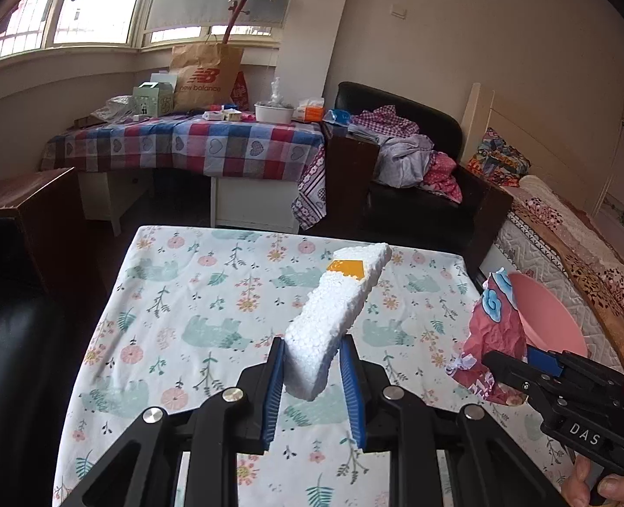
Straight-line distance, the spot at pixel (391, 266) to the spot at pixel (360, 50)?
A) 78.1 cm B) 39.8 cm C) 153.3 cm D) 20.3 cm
C
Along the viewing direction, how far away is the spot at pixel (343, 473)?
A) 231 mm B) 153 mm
B
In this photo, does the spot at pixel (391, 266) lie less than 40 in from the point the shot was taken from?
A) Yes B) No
A
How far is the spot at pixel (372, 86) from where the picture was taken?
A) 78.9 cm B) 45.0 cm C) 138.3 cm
C
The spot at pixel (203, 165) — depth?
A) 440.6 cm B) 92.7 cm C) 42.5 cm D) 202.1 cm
B
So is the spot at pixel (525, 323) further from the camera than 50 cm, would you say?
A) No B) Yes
A
